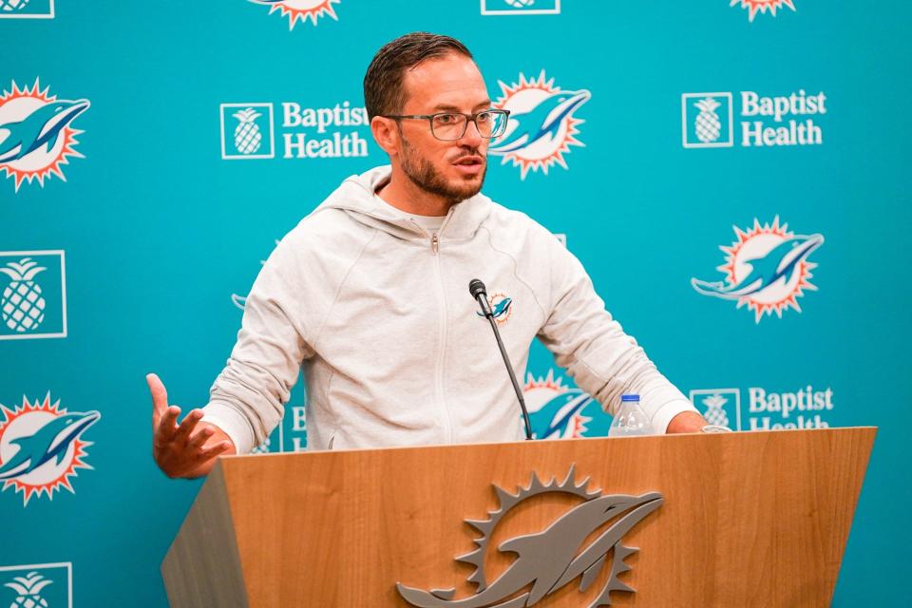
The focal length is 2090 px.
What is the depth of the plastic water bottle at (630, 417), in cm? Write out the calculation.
Opposite edges: (608, 431), (653, 431)
Actual size ~ 10.5 cm
Apparent size = 653 - 608 = 45 px
Depth = focal length * actual size / apparent size = 2090 * 10.5 / 45 = 487.7 cm
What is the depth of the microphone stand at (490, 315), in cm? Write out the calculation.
Opposite edges: (473, 279), (533, 434)
Actual size ~ 33.3 cm
Apparent size = sqrt((533 - 473)**2 + (434 - 279)**2) = 166 px
Depth = focal length * actual size / apparent size = 2090 * 33.3 / 166 = 419.3 cm
